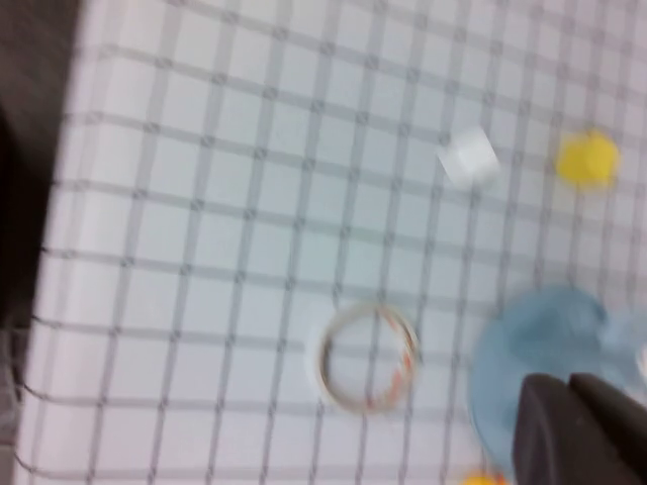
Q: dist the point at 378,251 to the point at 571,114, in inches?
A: 10.0 in.
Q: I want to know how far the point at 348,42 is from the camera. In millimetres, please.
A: 505 mm.
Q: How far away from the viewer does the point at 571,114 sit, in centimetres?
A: 59.9 cm.
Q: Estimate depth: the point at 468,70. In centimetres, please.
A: 55.2 cm.
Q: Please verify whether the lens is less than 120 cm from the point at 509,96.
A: Yes.
